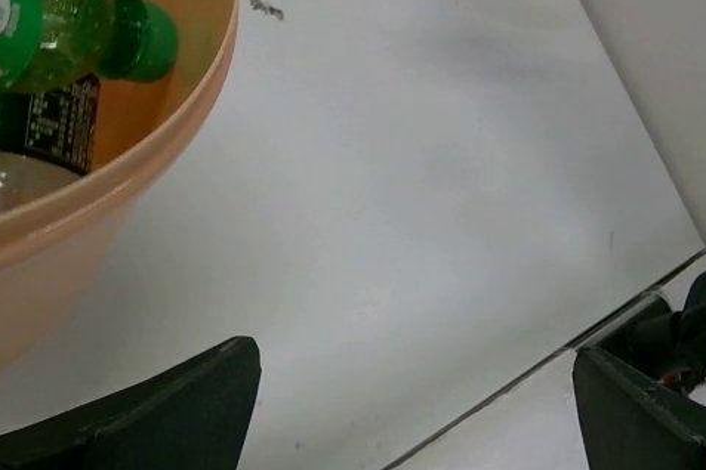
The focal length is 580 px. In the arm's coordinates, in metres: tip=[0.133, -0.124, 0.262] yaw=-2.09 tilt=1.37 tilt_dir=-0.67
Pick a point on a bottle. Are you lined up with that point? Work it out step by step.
Bottle: pixel (46, 22)
Spot straight below the gripper: (167, 462)
Error right in the picture ≈ -0.100 m
Error up in the picture ≈ 0.087 m
Picture right, in the arm's axes = (cos(yaw), sin(yaw)) = (cos(-2.09), sin(-2.09)) = (-0.496, -0.868)
Picture up, in the arm's axes = (-sin(yaw), cos(yaw)) = (0.868, -0.496)
Move = error right × picture right + error up × picture up = -0.100 × (-0.496, -0.868) + 0.087 × (0.868, -0.496) = (0.125, 0.044) m
New position = tip + move = (0.133, -0.124) + (0.125, 0.044) = (0.258, -0.080) m
Distance to move = √(0.125² + 0.044²) = 0.133 m
Lined up (within 0.02 m)? 0.133 ≥ 0.02, so no
